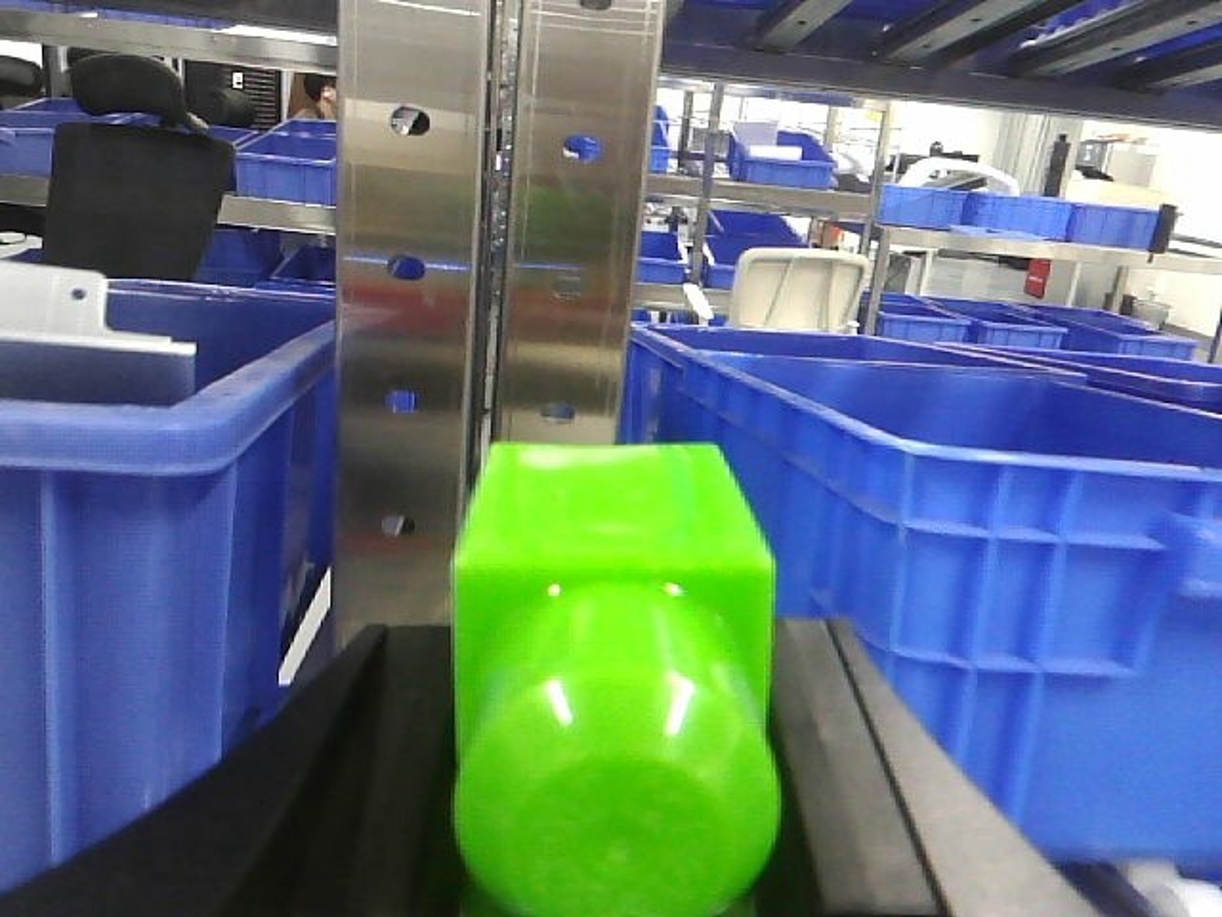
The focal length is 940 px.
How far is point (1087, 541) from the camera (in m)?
0.337
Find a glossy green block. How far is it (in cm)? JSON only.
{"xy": [617, 793], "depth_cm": 7.7}
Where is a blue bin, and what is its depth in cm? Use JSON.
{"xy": [1012, 530], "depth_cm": 33.7}
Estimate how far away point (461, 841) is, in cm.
8.2
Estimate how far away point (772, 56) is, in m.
0.949
